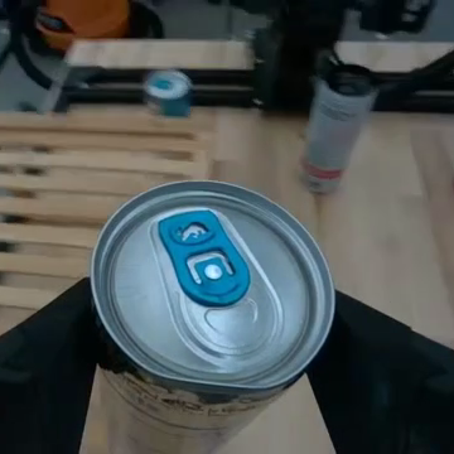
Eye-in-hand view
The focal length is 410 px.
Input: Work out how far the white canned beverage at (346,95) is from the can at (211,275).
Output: 16 in.
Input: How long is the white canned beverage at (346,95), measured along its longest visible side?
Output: 6 in.
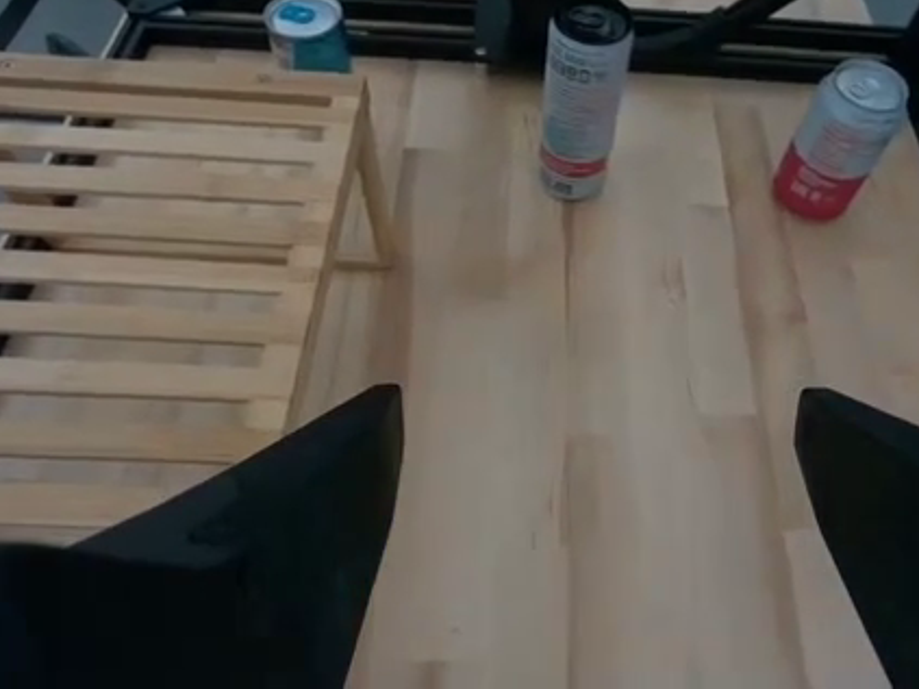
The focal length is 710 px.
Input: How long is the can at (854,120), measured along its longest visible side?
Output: 5 in.
